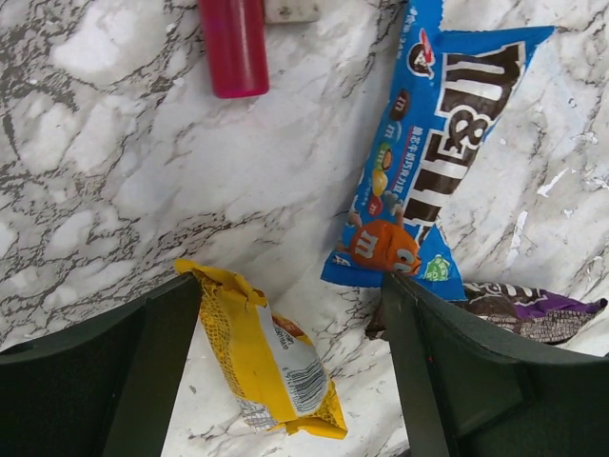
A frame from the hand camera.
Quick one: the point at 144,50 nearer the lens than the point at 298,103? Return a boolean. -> true
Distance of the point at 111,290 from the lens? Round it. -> about 6 in
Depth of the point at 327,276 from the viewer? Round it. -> about 7 in
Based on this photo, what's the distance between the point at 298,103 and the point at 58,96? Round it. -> about 3 in
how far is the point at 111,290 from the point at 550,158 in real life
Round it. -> about 9 in
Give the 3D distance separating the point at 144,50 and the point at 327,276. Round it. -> about 4 in
